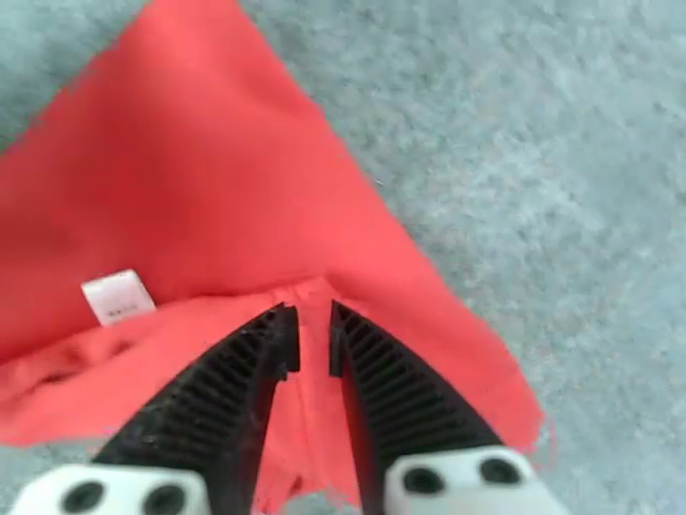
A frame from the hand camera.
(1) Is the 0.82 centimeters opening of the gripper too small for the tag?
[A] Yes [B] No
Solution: [A] Yes
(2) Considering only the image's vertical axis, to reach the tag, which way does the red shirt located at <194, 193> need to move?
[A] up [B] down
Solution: [B] down
